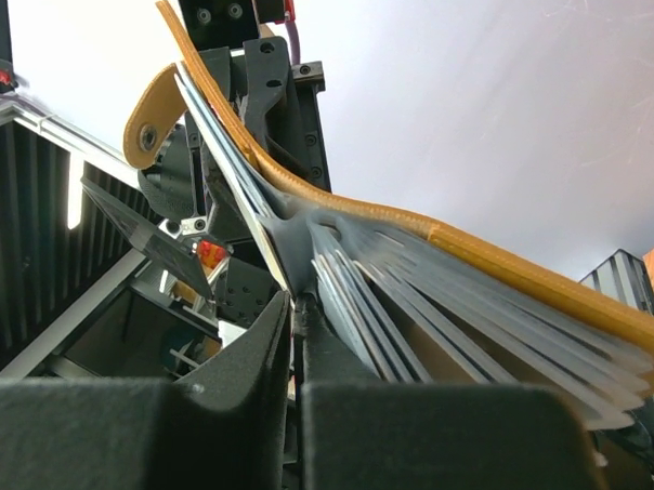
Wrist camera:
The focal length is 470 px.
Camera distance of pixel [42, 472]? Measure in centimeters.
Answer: ~3.0 centimeters
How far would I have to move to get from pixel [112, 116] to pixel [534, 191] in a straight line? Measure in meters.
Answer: ~0.636 meters
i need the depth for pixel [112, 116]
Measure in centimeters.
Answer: ~72.9 centimeters
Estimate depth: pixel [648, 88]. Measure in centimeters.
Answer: ~49.1 centimeters
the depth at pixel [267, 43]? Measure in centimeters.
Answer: ~23.4 centimeters
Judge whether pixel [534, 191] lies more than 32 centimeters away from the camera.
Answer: yep
